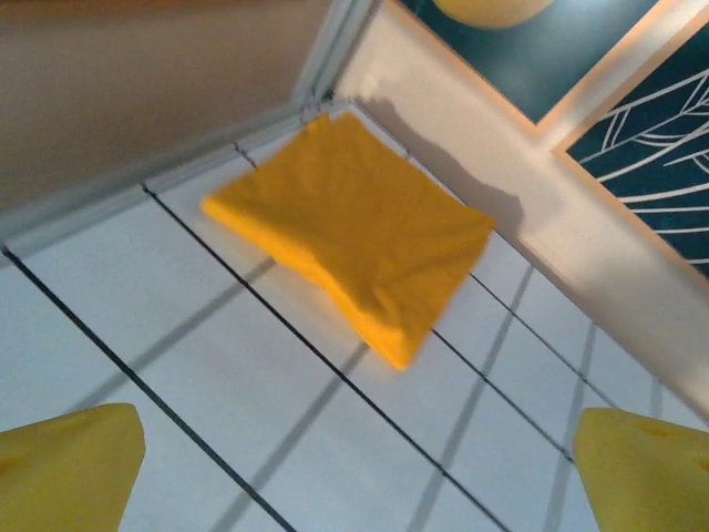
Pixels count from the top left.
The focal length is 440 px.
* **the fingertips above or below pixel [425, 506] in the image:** above
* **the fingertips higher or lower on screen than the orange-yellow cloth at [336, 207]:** lower
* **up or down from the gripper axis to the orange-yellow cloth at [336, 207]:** down
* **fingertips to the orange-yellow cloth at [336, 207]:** 0.29 metres
